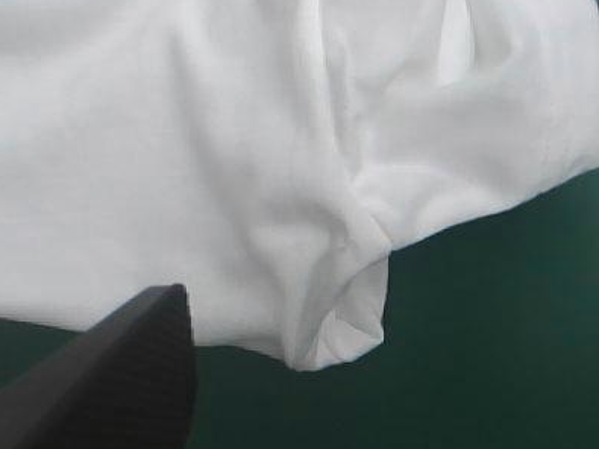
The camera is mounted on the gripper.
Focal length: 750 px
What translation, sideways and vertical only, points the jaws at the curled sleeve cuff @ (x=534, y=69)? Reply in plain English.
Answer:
Slide 29 millimetres right and 27 millimetres up.
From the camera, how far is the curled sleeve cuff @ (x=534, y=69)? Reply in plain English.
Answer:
The curled sleeve cuff @ (x=534, y=69) sits about 176 millimetres away.
